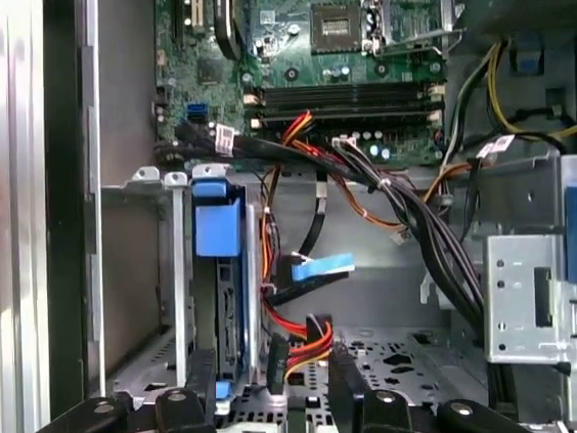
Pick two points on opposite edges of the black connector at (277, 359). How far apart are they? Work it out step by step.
Actual span ~ 2.7 cm
Endpoints: (273, 394), (281, 334)
Span in pixels = sqrt((281 - 273)**2 + (394 - 334)**2) = 61 px
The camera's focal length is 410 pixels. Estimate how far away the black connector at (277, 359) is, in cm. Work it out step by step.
Distance = focal length * actual span / span in pixels = 410 * 2.7 / 61 = 18.1 cm
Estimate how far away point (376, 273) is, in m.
0.354
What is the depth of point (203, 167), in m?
0.211
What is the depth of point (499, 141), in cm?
25.2
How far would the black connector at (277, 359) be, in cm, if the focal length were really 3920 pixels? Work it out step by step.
Distance = focal length * actual span / span in pixels = 3920 * 2.7 / 61 = 173.5 cm
